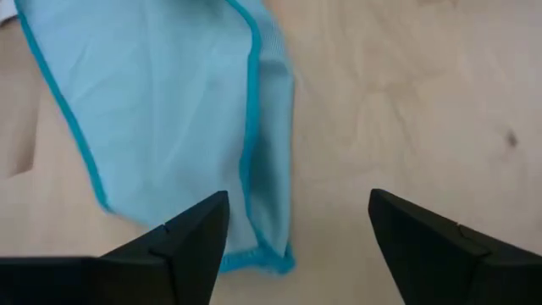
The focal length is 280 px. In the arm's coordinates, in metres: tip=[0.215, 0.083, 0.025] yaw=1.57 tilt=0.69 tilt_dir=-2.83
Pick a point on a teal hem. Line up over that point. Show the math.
Teal hem: pixel (260, 257)
Spot straight below the gripper: (309, 209)
Gap right in the image ≈ -0.026 m
Gap up in the image ≈ -0.024 m
Image right, in the arm's axes = (cos(yaw), sin(yaw)) = (cos(1.57), sin(1.57)) = (0.001, 1.000)
Image up, in the arm's axes = (-sin(yaw), cos(yaw)) = (-1.000, 0.001)
Move = gap right * image right + gap up * image up = -0.026 * (0.001, 1.000) + (-0.024) * (-1.000, 0.001) = (0.024, -0.026) m
Goal = tip + move = (0.215, 0.083) + (0.024, -0.026) = (0.239, 0.057) m
Distance to move = sqrt(0.024^2 + (-0.026)^2) = 0.035 m
Lined up before moving (within 0.02 m)? 0.035 >= 0.02, so no
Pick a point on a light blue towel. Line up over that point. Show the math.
Light blue towel: pixel (166, 70)
Spot straight below the gripper: (309, 209)
Gap right in the image ≈ -0.097 m
Gap up in the image ≈ 0.098 m
Image right, in the arm's axes = (cos(yaw), sin(yaw)) = (cos(1.57), sin(1.57)) = (0.001, 1.000)
Image up, in the arm's axes = (-sin(yaw), cos(yaw)) = (-1.000, 0.001)
Move = gap right * image right + gap up * image up = -0.097 * (0.001, 1.000) + 0.098 * (-1.000, 0.001) = (-0.098, -0.097) m
Goal = tip + move = (0.215, 0.083) + (-0.098, -0.097) = (0.117, -0.014) m
Distance to move = sqrt((-0.098)^2 + (-0.097)^2) = 0.138 m
Lined up before moving (within 0.02 m)? 0.138 >= 0.02, so no
